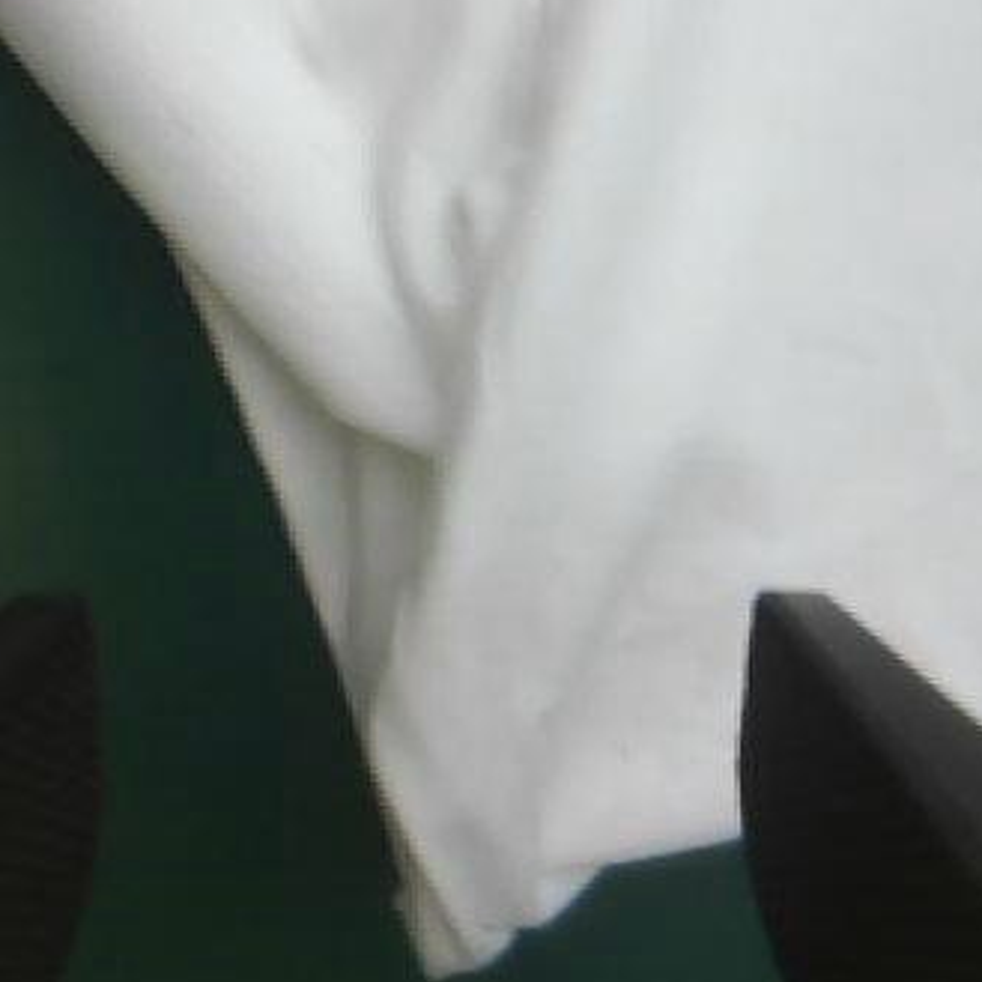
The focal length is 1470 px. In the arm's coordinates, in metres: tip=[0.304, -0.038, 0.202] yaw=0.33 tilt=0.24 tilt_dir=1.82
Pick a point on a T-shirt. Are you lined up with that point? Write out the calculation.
T-shirt: pixel (819, 114)
Where the gripper would land: (408, 410)
Offset right in the image ≈ 0.068 m
Offset up in the image ≈ 0.045 m
Image right, in the arm's axes = (cos(yaw), sin(yaw)) = (cos(0.33), sin(0.33)) = (0.946, 0.324)
Image up, in the arm's axes = (-sin(yaw), cos(yaw)) = (-0.324, 0.946)
Move = offset right · image right + offset up · image up = 0.068 · (0.946, 0.324) + 0.045 · (-0.324, 0.946) = (0.050, 0.065) m
New position = tip + move = (0.304, -0.038) + (0.050, 0.065) = (0.354, 0.027) m
Length of the move = √(0.050² + 0.065²) = 0.082 m
Lined up (within 0.02 m)? 0.082 ≥ 0.02, so no
